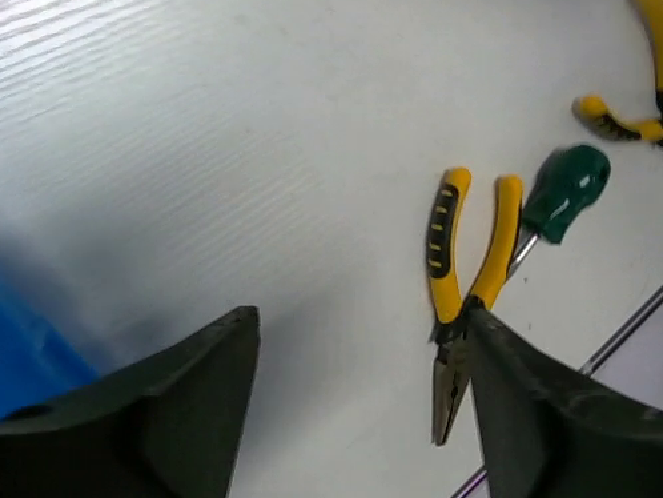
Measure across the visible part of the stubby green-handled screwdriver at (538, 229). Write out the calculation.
Physical span ≈ 8.9 cm
Edges: (507, 276), (593, 147)
Span in the image = √((593 - 507)² + (276 - 147)²) = 155 px
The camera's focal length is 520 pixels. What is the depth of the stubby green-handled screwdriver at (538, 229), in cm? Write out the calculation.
Distance = focal length × physical span / span in the image = 520 × 8.9 / 155 = 29.9 cm
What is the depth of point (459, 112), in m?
0.277
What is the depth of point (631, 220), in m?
0.379
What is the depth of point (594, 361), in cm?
39.2
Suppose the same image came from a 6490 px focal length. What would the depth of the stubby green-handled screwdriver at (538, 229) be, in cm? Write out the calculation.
Distance = focal length × physical span / span in the image = 6490 × 8.9 / 155 = 372.7 cm
